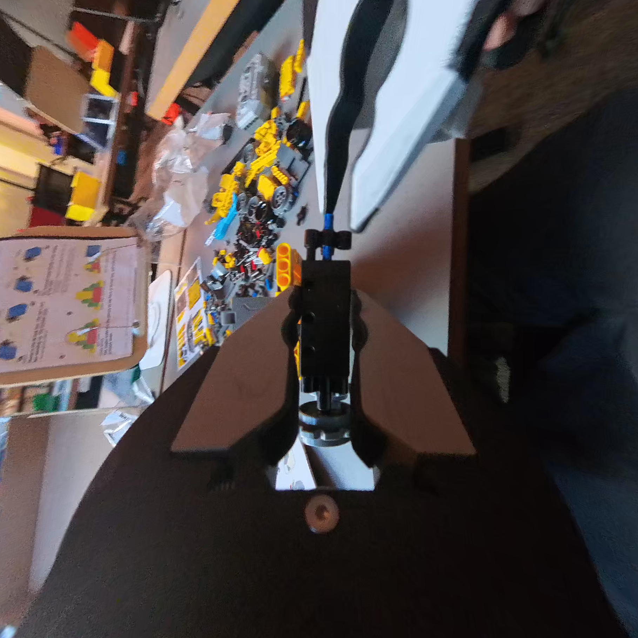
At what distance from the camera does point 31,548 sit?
0.519 meters

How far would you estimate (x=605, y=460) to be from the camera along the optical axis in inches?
8.02

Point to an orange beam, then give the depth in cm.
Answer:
(286, 264), 15.1 cm

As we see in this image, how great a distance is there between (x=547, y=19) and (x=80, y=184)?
2.188 m

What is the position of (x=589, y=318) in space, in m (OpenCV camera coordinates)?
(0.236, -0.001, 0.241)

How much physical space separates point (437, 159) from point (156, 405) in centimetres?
25.9

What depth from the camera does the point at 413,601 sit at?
4.1 centimetres

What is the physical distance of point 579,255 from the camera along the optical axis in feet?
0.785

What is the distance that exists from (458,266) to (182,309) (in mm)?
539

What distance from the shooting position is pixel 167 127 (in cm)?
357.8

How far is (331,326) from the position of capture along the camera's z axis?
132 millimetres

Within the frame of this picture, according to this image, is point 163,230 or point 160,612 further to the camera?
point 163,230

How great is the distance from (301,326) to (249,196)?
0.365 metres

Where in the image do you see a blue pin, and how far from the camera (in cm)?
(328, 222), 14.0 cm

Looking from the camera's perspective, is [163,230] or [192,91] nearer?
[163,230]

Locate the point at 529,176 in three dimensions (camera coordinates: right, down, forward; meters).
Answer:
(0.216, -0.146, 0.284)

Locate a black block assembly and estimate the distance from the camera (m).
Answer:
(326, 315), 0.133 m

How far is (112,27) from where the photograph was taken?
3062 mm

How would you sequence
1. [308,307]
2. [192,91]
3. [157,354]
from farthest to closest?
[192,91]
[157,354]
[308,307]

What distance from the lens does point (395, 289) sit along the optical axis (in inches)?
9.49
